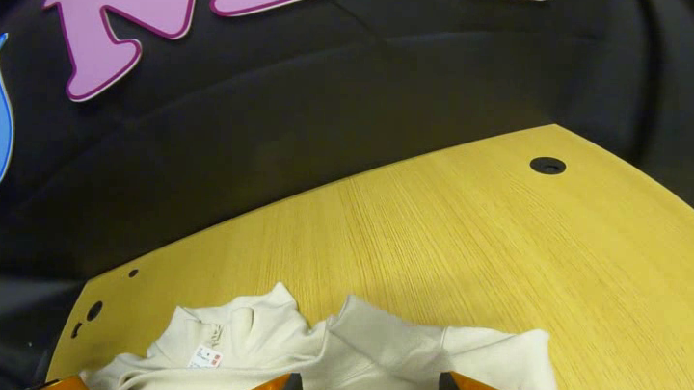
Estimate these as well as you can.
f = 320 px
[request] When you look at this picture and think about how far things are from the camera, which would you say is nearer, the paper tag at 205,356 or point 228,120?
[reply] paper tag at 205,356
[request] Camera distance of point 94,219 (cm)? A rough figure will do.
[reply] 41
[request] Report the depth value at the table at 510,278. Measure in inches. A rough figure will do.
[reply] 10
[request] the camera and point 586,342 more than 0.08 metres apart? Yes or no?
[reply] yes
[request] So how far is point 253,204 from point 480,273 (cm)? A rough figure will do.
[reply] 38
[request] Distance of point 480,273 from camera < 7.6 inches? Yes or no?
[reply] no
